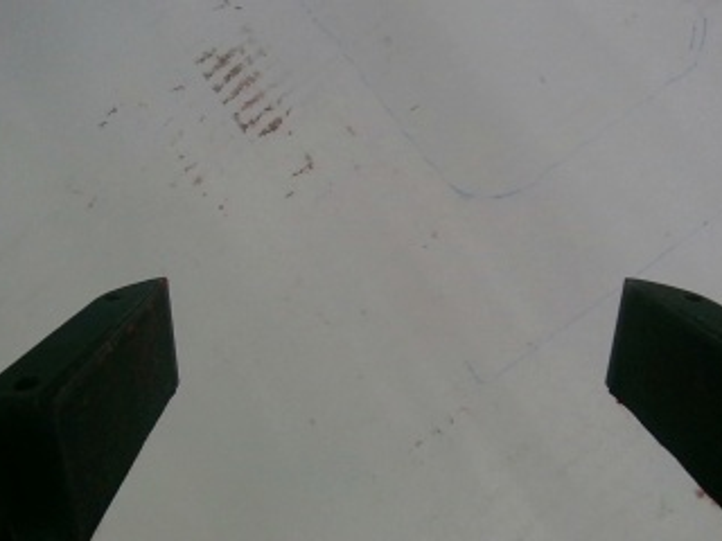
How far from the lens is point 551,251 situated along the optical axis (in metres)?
0.268

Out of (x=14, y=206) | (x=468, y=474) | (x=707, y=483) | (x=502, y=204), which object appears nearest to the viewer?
(x=707, y=483)

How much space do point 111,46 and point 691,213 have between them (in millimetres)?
359

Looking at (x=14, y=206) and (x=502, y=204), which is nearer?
(x=502, y=204)

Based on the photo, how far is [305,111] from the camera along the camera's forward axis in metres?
0.292

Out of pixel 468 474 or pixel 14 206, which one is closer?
pixel 468 474

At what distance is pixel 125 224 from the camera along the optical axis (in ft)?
0.950

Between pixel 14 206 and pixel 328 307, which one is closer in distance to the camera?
pixel 328 307

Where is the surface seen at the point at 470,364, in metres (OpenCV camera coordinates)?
(0.058, 0.049, 0.261)

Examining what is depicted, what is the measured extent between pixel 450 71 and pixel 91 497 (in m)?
0.284

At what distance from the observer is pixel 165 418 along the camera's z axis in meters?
0.268

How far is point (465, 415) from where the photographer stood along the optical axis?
25.7 centimetres

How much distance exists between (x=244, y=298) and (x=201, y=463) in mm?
92

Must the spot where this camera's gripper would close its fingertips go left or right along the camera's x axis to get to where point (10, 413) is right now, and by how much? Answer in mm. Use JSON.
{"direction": "left", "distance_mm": 46}

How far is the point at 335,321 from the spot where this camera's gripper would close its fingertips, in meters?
0.160

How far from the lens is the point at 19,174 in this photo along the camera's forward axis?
0.301 m

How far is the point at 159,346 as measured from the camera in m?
0.089

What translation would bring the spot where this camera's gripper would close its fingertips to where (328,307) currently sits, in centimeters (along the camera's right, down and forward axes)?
(-2.3, 1.4, 15.9)

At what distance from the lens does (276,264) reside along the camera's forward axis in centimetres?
27.8

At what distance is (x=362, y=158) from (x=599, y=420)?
18.8 cm

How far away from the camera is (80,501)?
0.062 m

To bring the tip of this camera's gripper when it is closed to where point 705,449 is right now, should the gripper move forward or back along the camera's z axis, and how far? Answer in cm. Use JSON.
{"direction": "back", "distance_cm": 3.6}

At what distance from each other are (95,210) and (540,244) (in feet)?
0.855

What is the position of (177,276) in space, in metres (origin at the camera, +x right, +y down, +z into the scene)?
(-0.107, 0.003, 0.282)

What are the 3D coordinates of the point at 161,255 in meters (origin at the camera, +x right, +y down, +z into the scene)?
(-0.118, -0.009, 0.284)

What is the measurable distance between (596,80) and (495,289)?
5.32 inches

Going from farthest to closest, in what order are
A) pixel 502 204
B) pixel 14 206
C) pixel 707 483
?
pixel 14 206, pixel 502 204, pixel 707 483
